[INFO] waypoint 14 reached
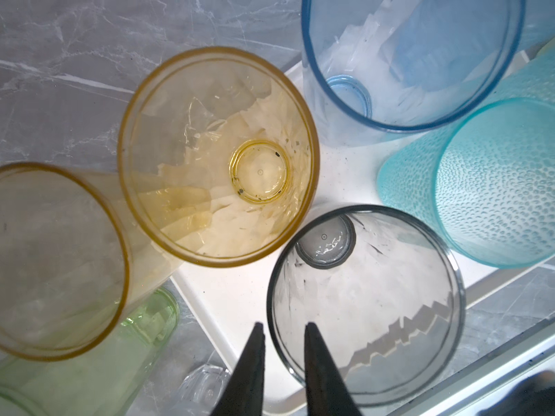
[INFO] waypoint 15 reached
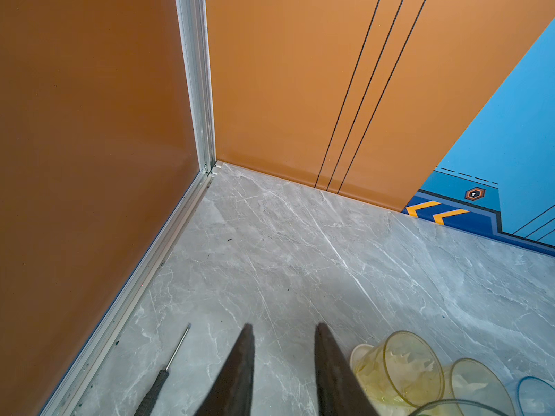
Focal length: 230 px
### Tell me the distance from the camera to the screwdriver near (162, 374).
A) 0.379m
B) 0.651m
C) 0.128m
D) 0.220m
A

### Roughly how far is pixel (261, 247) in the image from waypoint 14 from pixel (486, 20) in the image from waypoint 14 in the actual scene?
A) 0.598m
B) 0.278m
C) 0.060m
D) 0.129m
D

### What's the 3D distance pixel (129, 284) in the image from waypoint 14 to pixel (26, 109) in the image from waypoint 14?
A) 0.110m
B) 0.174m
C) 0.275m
C

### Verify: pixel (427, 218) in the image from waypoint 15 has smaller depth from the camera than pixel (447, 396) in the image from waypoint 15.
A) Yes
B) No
B

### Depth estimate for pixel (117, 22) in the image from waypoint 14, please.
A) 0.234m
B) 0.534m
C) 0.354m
A

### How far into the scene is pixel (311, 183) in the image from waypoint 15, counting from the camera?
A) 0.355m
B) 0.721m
B

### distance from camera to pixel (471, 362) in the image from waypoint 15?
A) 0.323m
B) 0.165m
A

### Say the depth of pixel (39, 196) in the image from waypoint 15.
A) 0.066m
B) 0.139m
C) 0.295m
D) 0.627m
C

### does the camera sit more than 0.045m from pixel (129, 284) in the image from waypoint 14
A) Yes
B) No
A

